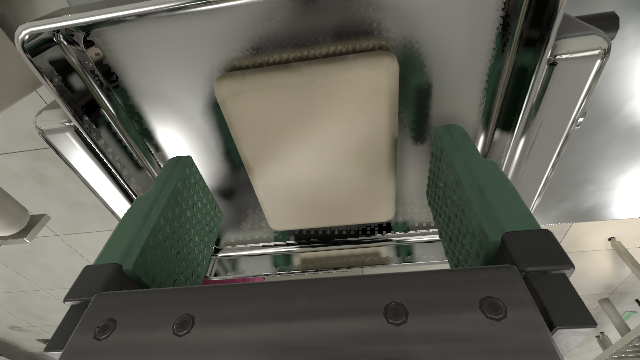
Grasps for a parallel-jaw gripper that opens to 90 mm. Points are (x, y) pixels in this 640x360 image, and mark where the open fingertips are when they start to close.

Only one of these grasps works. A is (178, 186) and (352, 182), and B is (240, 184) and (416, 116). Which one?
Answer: B

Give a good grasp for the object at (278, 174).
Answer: [[226, 163], [419, 141]]

